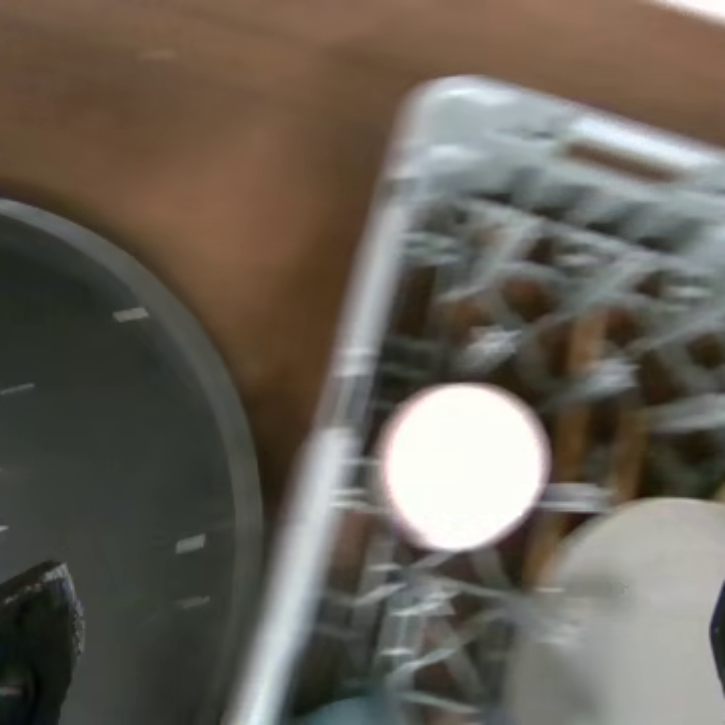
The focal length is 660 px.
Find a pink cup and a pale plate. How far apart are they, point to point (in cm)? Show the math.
Pink cup: pixel (458, 464), depth ≈ 24.7 cm
Pale plate: pixel (655, 607), depth ≈ 28.4 cm
Gap across the image ≈ 11.3 cm
Depth gap = 28.4 − 24.7 = 3.7 cm
Straight-line distance = √(gap across the image² + depth gap²) = √(11.3² + 3.7²) = 11.9 cm
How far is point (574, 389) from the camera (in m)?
0.356
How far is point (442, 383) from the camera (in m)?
0.349
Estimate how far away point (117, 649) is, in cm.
31.7
